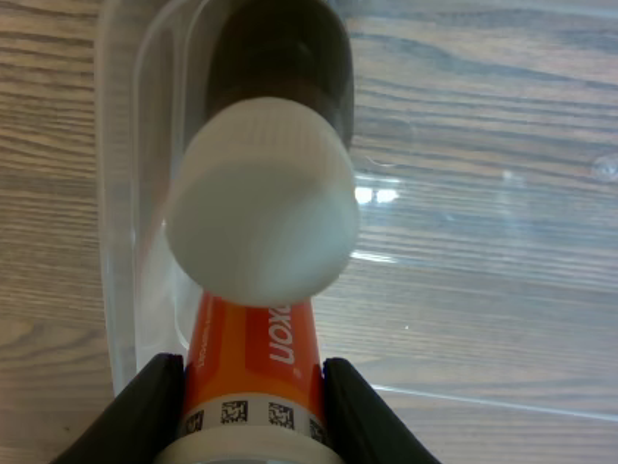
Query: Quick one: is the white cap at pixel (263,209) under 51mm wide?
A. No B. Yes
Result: B. Yes
